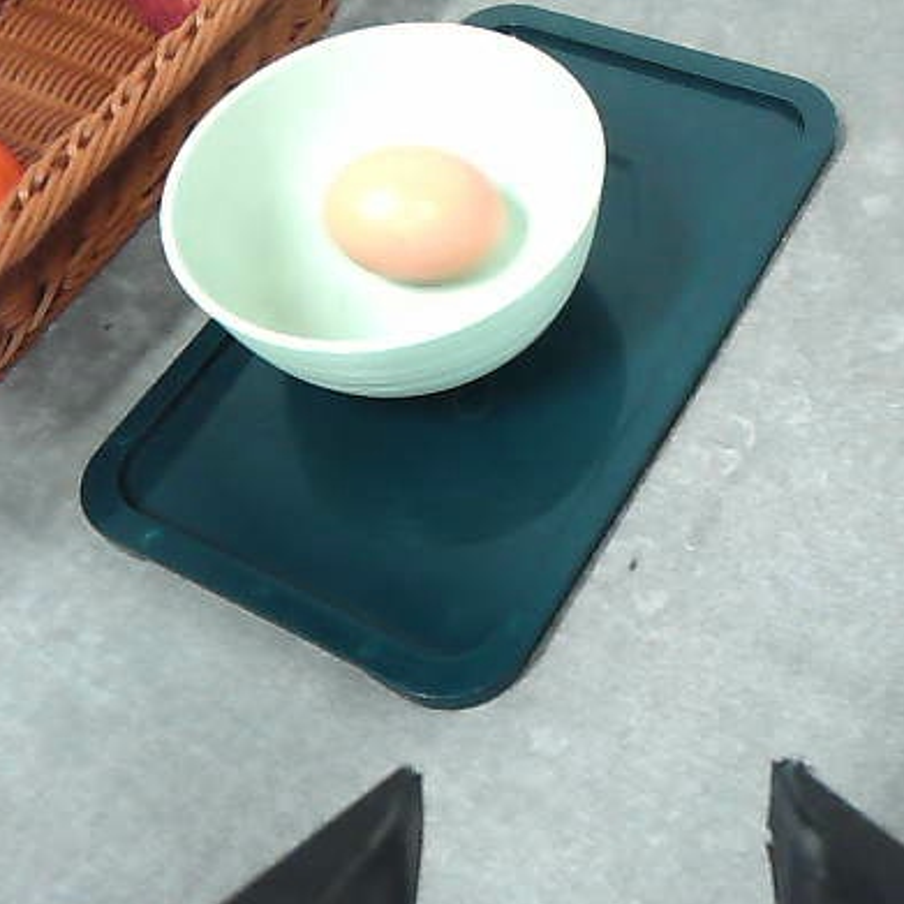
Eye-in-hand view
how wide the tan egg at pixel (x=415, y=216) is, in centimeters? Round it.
Around 5 cm, I'd say.
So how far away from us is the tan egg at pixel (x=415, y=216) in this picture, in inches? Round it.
About 13 in.
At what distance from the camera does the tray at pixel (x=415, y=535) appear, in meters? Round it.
Approximately 0.32 m.
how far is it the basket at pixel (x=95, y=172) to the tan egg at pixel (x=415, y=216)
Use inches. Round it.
They're about 4 in apart.
